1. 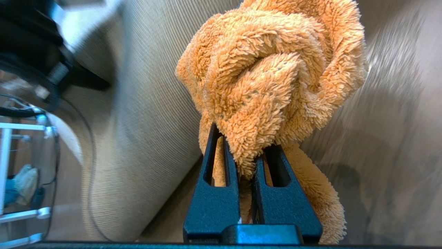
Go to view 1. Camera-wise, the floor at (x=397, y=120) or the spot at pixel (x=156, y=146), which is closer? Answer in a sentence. The floor at (x=397, y=120) is nearer the lens.
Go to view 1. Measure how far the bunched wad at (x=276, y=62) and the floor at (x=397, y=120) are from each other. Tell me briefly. Estimated: 6.9 inches.
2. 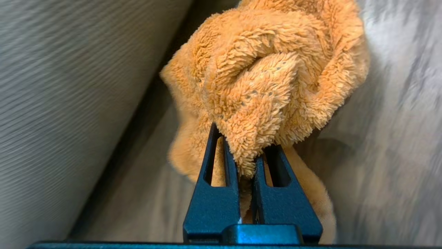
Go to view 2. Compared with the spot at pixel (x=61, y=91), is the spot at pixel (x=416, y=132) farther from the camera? no
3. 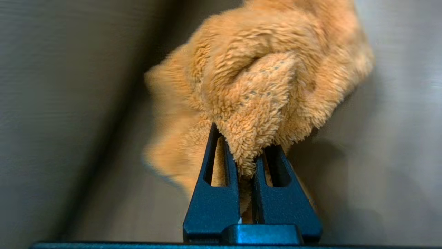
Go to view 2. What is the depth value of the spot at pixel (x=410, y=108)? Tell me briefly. Roughly 4.9 inches from the viewpoint.
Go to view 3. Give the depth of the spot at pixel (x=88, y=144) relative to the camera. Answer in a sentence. It's 9.0 inches away.
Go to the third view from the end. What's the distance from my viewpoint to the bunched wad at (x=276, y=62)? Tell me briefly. Close to 3.5 inches.
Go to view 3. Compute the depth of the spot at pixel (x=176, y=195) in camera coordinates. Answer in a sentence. It's about 7.7 inches away.
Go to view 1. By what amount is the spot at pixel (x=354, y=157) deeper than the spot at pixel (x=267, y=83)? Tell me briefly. Roughly 5.2 inches farther from the camera.
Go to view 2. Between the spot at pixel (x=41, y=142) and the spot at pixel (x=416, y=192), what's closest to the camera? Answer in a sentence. The spot at pixel (x=416, y=192) is the nearer one.
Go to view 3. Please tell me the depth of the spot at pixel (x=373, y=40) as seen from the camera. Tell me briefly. Close to 4.7 inches.
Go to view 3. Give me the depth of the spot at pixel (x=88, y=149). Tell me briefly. Somewhere near 9.1 inches.
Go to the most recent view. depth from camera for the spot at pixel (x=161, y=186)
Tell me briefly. Looks like 8.1 inches.
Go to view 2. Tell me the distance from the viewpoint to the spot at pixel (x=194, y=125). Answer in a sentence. The camera is 5.4 inches from the spot at pixel (x=194, y=125).
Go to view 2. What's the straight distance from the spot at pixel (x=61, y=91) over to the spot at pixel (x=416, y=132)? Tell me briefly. 8.4 inches or so.
